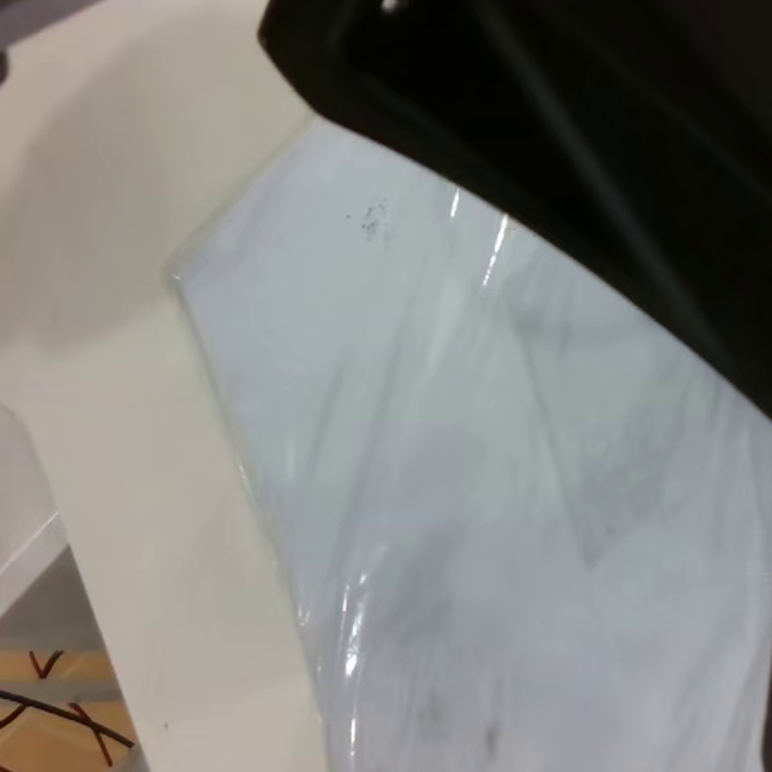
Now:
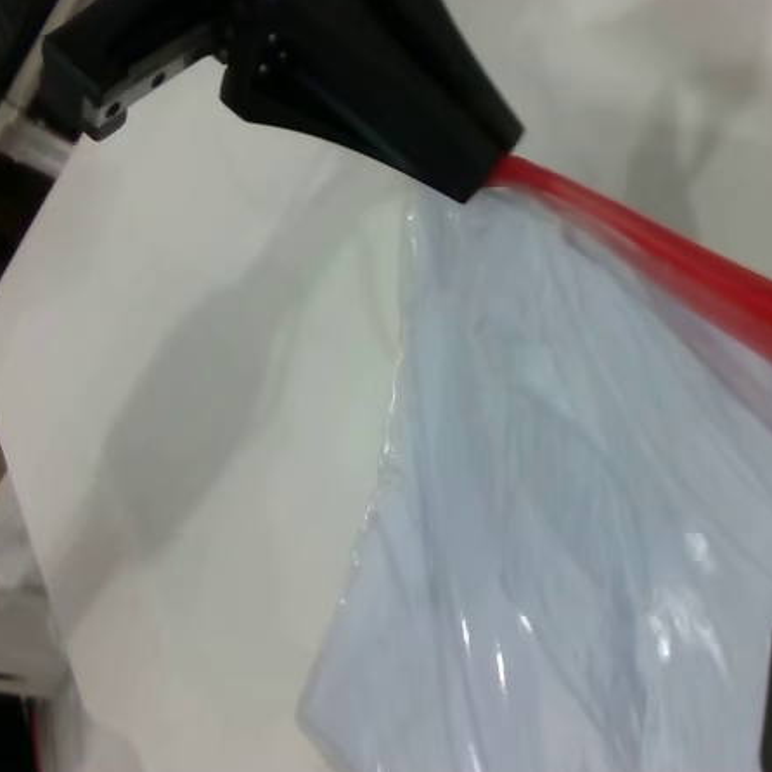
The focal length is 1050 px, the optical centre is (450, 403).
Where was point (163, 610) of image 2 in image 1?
[77, 277]
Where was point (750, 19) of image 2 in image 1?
out of view
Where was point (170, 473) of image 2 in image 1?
[90, 112]
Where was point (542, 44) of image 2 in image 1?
out of view
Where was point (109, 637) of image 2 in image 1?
[7, 300]
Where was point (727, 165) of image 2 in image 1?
out of view
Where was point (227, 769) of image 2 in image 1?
[153, 468]
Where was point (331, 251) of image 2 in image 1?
out of view
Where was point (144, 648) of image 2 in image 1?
[51, 318]
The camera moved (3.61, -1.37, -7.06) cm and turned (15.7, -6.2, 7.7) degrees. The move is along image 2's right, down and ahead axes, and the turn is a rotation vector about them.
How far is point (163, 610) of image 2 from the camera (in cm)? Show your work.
Match in image 1: (77, 277)
Lens distortion: small
Without the rotation = (77, 277) rotated by (-15.7, 6.2, -7.7) degrees = (204, 608)
Parallax in x = 204 - 163 = 41 px
Pixels from centre = 204 - 450 = -246 px
Depth = (focal length × move right - pixels from centre × move ahead) / parallax = (1050 × 3.61 - (-246) × (-7.06)) / 41 = (3790.5 - 1736.76) / 41 = 2053.74 / 41 = 50.1 cm
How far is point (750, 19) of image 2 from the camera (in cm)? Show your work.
Match in image 1: out of view, so can't triangulate
Estimated depth ≈ 34.4 cm
